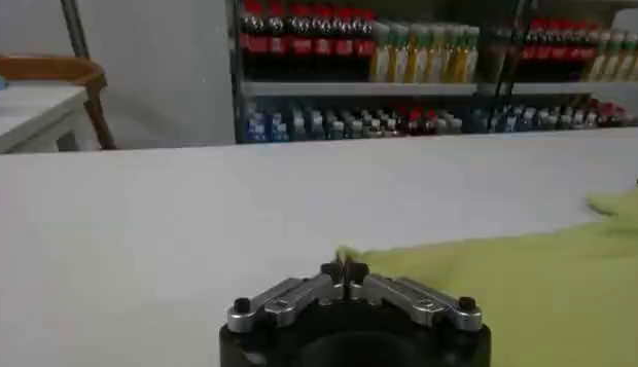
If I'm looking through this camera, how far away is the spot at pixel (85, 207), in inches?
12.3 inches.
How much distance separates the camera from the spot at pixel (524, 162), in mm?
447 millimeters.
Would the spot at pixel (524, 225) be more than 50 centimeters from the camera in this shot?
Nope.
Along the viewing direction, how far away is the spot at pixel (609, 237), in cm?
29.9 centimeters.
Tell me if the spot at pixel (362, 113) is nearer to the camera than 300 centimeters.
Yep.
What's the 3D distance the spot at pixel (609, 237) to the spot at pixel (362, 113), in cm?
113.6 centimeters.
